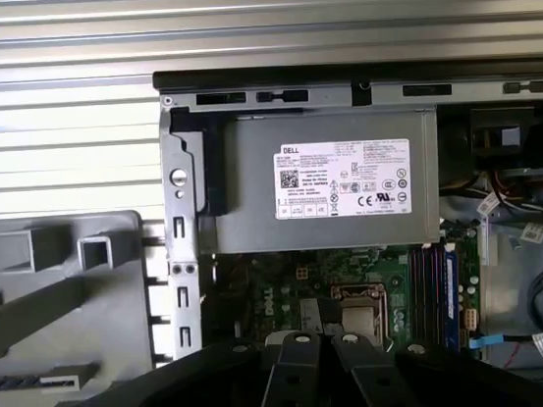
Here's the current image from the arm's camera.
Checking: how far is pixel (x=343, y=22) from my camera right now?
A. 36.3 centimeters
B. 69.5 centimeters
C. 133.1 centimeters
A.
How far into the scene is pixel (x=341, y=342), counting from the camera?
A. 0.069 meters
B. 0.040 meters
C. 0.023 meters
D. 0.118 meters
D.
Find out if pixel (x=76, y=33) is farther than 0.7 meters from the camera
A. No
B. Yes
A.
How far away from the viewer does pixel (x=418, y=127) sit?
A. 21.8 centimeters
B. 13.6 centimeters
A.
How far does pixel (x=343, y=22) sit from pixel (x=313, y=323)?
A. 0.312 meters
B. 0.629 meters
A.
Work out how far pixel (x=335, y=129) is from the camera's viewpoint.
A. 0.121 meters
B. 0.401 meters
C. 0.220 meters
C.
